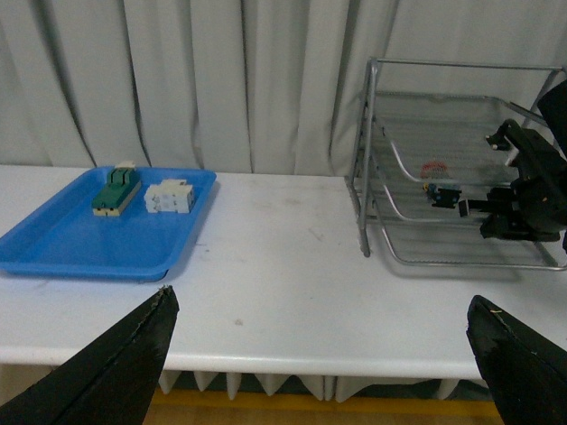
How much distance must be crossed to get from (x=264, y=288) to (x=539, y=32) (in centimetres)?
61.6

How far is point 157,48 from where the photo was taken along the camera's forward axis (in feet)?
2.063

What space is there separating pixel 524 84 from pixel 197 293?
65.7 cm

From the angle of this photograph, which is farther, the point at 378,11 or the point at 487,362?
the point at 378,11

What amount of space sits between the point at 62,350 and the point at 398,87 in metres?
0.634

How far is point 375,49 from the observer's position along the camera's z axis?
0.611 metres

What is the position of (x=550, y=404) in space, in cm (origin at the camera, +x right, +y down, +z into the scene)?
(5.4, 3.9, 7.1)

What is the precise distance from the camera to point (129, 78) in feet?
2.177

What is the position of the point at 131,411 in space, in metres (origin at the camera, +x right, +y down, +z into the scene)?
(-0.034, 0.044, 0.079)

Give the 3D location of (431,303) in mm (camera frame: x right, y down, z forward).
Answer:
(190, 117, 459)

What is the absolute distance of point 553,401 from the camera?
0.232ft

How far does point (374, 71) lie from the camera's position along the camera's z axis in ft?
1.731

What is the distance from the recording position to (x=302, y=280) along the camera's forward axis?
1.608 ft

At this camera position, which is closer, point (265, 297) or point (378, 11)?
point (265, 297)

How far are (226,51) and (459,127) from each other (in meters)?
0.447

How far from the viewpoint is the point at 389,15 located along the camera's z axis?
0.588m

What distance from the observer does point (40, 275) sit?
19.19 inches

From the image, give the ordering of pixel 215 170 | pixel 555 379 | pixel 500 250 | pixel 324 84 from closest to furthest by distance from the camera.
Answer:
pixel 555 379 < pixel 500 250 < pixel 324 84 < pixel 215 170

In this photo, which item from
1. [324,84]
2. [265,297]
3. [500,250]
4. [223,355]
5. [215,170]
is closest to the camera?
[223,355]

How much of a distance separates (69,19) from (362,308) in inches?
25.96

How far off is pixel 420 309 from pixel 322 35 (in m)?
0.455

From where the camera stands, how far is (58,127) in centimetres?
71.3

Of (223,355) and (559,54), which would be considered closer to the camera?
(223,355)
